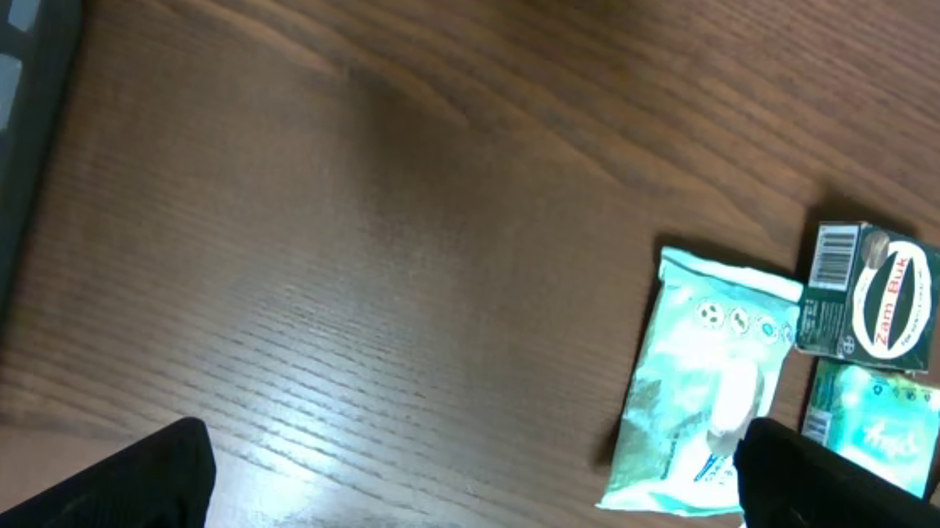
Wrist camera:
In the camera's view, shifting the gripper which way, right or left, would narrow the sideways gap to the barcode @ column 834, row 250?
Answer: right
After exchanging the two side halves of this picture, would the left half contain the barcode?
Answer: yes
